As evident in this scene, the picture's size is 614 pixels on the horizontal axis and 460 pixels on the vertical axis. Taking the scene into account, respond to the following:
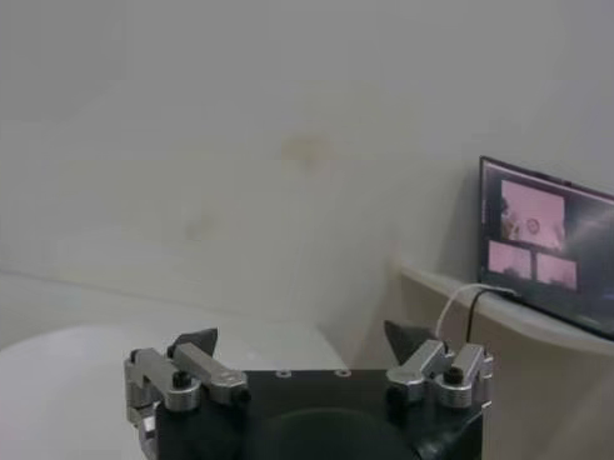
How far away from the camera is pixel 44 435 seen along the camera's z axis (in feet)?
1.004

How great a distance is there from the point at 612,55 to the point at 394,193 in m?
0.591

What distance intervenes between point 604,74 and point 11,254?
1234 mm

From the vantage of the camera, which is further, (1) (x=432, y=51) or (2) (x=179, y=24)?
(1) (x=432, y=51)

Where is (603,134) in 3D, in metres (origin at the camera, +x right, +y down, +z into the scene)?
(0.665, -0.215, 0.960)

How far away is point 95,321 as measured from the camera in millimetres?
559

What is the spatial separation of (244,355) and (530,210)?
0.648m

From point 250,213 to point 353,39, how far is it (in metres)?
0.370

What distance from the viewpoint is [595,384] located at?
0.930 m

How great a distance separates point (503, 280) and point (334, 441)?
751 millimetres

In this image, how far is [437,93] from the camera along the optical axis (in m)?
0.827

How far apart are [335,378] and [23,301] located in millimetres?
576

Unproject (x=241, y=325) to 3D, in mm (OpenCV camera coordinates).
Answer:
(-115, 167, 714)

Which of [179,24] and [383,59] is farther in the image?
[383,59]

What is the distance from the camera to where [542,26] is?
87.7cm

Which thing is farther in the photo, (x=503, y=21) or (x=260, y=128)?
(x=503, y=21)

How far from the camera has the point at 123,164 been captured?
0.678 metres

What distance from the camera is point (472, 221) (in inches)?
35.11

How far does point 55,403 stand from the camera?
0.351 metres

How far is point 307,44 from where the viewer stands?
2.433ft

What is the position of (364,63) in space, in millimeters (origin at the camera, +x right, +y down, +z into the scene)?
(106, -310, 777)
